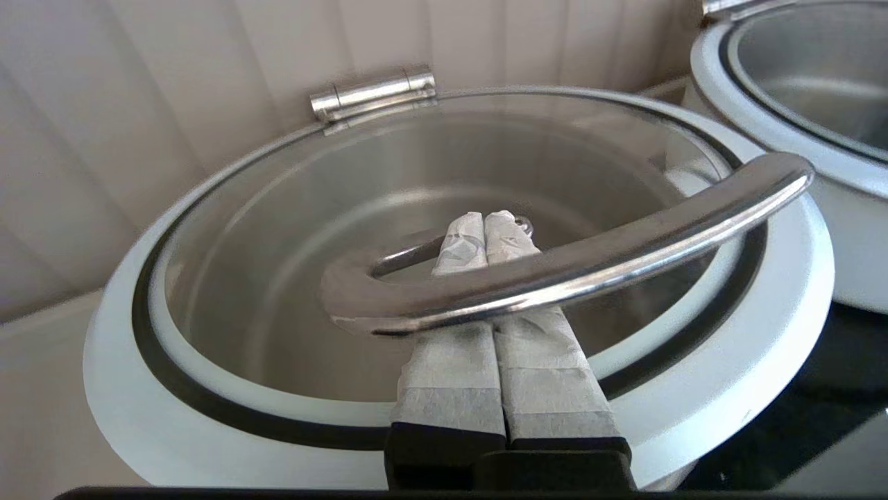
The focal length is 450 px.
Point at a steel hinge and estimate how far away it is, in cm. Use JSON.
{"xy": [359, 101], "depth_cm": 40.8}
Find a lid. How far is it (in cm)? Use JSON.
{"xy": [796, 35], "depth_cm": 51.1}
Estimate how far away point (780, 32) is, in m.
0.507
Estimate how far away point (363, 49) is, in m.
0.406
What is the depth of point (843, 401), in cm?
31.9
